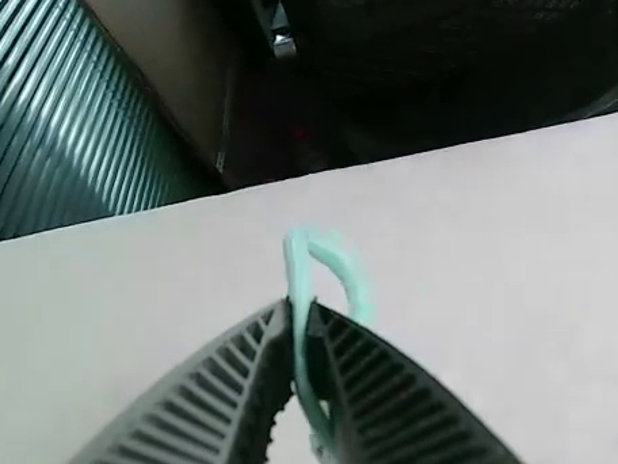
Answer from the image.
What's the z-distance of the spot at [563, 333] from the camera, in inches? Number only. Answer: 13.3
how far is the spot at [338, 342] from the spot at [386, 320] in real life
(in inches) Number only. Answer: 10.3
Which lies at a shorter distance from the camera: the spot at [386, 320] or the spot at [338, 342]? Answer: spot at [338, 342]
